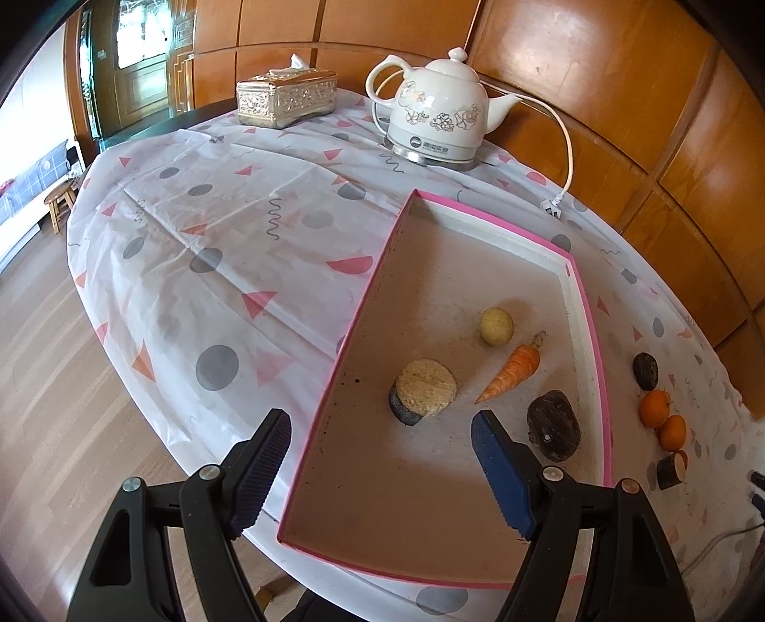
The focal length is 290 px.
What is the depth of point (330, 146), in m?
0.35
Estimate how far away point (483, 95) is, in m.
0.30
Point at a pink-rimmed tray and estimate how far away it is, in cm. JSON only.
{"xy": [386, 497], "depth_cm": 13.9}
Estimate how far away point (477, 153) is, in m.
0.43
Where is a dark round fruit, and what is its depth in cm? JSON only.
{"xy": [553, 426], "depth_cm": 14.8}
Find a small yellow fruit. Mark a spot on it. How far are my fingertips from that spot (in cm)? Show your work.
Where the fingertips would meet: at (379, 410), depth ≈ 13.1 cm
Small yellow fruit: at (497, 327), depth ≈ 19.3 cm
Forward = object depth − fingertip depth = 19.3 − 13.1 = 6.2 cm
Right of the fingertips ≈ 8.2 cm
Down from the fingertips ≈ -3.9 cm
Total distance = √(forward² + right² + down²) = √(6.2² + 8.2² + (-3.9)²) = 11.0 cm
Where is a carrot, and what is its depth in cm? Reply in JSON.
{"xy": [521, 363], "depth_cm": 18.2}
